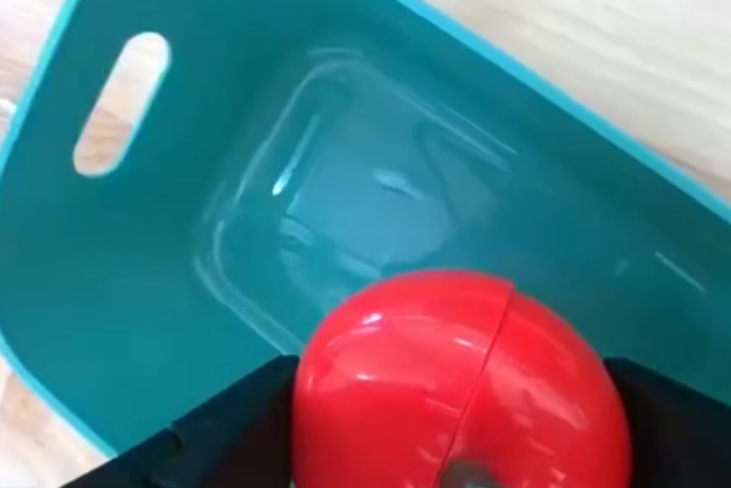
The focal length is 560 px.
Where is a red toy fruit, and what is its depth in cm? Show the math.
Position in the image: (462, 431)
Opposite edges: (294, 435), (625, 430)
Apparent size = sqrt((625 - 294)^2 + (435 - 430)^2) = 331 px
True size ≈ 5.0 cm
Depth = focal length * true size / apparent size = 560 * 5.0 / 331 = 8.5 cm
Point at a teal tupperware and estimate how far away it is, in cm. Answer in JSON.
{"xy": [355, 153], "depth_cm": 14.2}
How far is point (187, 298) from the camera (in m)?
0.15
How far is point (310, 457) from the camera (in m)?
0.08
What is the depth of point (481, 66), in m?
0.10
